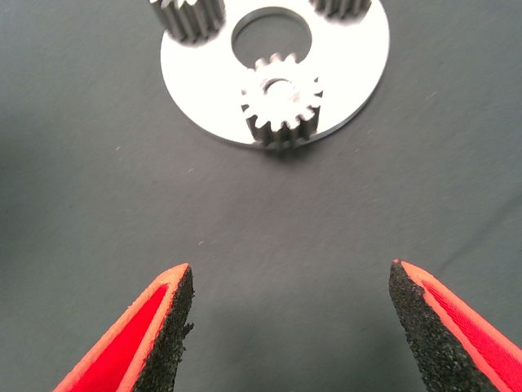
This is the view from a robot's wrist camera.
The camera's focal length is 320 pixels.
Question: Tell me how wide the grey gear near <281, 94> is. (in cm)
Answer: 3.7 cm

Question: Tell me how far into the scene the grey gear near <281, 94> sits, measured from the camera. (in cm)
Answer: 15.0 cm

